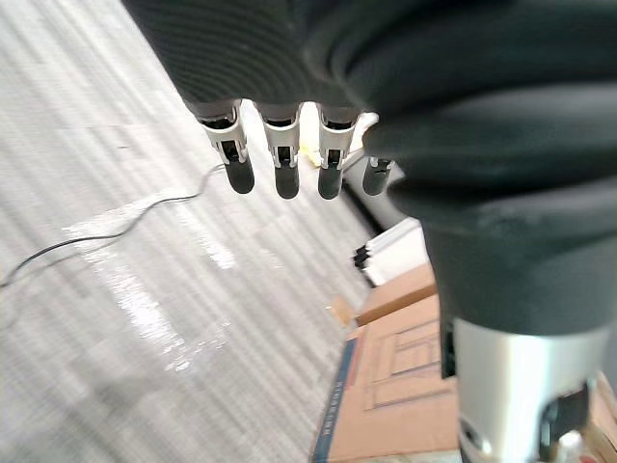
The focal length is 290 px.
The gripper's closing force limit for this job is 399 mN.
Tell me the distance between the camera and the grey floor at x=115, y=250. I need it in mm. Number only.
640
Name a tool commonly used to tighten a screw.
A screwdriver
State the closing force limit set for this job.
399 mN
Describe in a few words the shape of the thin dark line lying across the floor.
Long and gently curved
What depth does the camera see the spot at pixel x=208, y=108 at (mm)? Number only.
95
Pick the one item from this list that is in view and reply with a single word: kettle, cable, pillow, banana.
Cable
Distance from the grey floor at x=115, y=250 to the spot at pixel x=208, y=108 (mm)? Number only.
684
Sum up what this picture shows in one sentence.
A black and silver robotic hand reaches over a pale grey wood-look floor, with a thin dark cord and brown cardboard boxes nearby.
